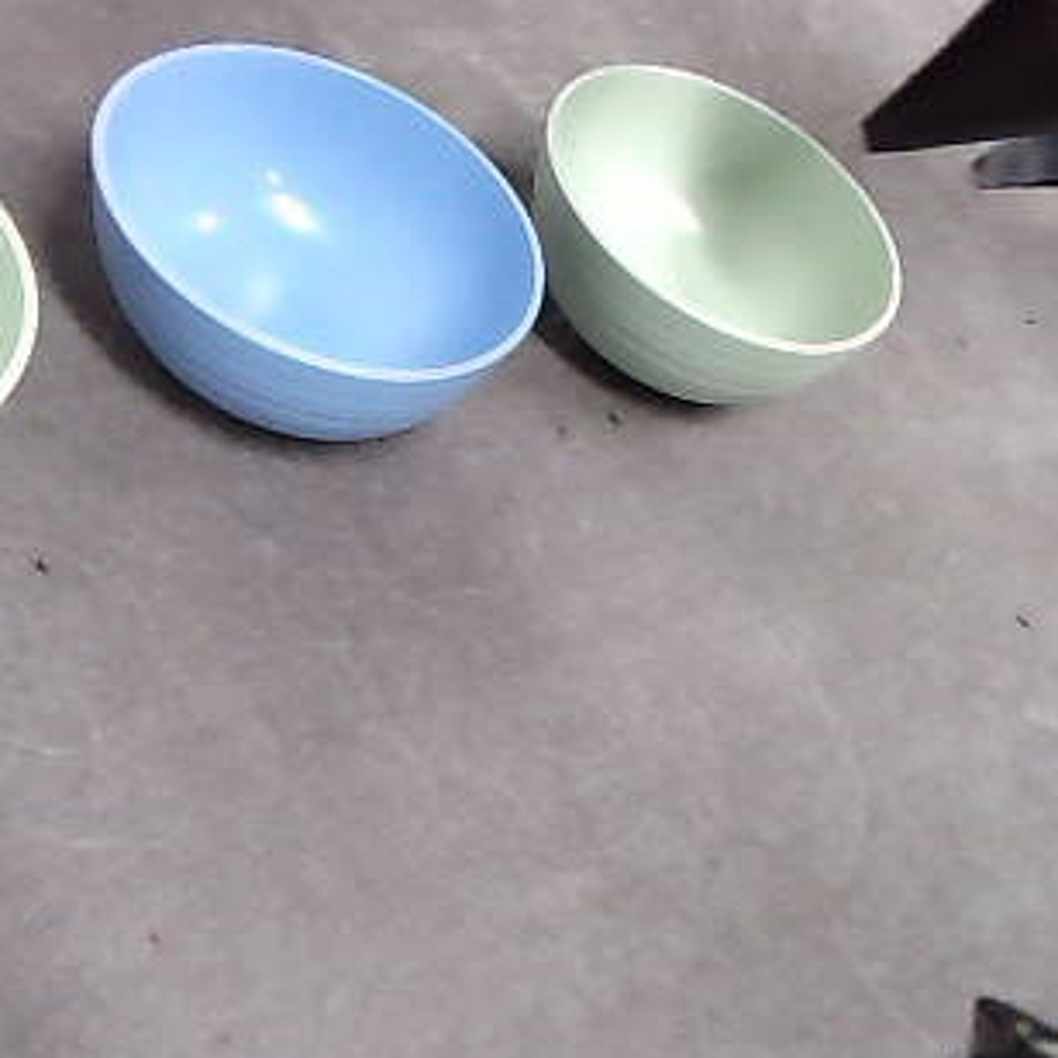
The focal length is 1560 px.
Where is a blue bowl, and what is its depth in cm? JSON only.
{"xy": [322, 256], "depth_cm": 50.6}
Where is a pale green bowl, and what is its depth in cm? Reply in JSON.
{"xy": [721, 256], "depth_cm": 60.1}
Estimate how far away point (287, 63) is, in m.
0.49
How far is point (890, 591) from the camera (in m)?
0.54
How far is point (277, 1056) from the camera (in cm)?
36.3
